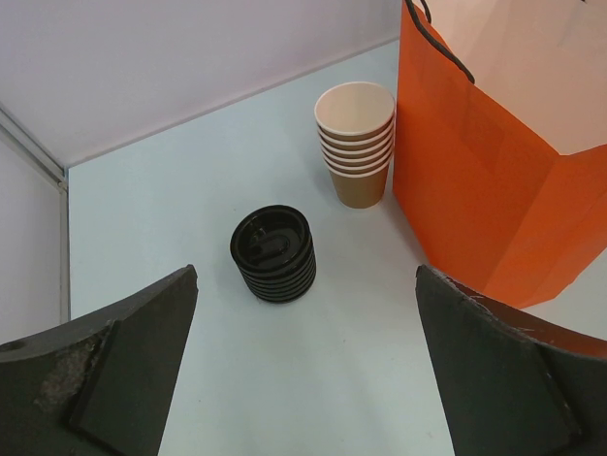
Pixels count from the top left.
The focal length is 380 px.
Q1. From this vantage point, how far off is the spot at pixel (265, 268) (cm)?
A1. 39.8cm

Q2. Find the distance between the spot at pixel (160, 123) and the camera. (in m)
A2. 0.704m

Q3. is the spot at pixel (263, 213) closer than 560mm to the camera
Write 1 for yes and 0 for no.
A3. 1

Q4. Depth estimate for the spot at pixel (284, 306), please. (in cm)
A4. 45.9cm

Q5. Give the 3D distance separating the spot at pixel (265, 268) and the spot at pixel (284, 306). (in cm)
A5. 8.2cm

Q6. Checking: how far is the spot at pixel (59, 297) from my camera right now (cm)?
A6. 55.4cm

